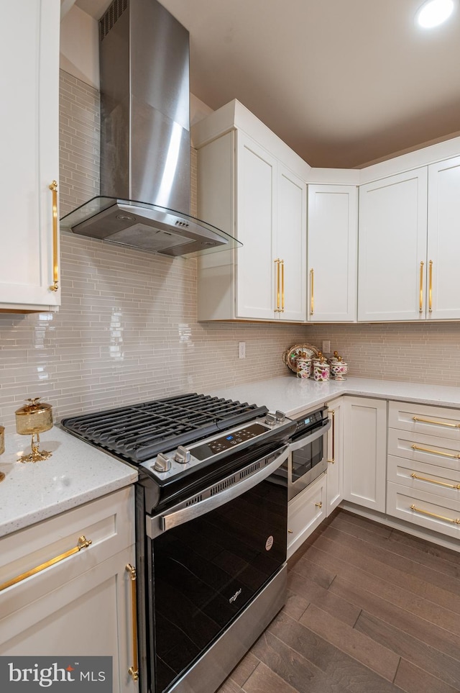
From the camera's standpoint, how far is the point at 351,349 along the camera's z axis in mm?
2832

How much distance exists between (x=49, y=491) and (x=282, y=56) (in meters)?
2.21

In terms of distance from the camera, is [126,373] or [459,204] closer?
[126,373]

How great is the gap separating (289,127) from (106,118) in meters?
1.43

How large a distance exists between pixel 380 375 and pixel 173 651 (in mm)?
2310

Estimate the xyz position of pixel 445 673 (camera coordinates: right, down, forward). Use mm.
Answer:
(837, 1268, 1265)

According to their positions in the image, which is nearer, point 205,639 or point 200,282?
point 205,639

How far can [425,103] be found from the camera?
2064 millimetres

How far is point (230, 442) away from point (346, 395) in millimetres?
1387

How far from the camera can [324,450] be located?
2025 mm

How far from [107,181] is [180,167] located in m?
0.34

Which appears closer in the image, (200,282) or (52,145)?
(52,145)

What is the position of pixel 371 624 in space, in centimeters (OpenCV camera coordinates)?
(64, 126, 148)

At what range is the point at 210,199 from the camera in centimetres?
188

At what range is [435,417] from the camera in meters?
1.95

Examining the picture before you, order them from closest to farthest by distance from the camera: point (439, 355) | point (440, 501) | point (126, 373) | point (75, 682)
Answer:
point (75, 682)
point (126, 373)
point (440, 501)
point (439, 355)

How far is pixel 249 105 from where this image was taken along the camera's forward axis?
2.10 meters

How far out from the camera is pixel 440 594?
5.41ft

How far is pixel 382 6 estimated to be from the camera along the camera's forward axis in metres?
1.43

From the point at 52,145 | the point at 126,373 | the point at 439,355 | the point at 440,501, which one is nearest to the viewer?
the point at 52,145

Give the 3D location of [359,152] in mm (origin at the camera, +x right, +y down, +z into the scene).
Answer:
(1070, -1594, 2684)

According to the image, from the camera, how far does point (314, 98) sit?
6.64 ft

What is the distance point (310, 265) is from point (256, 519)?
1.80m
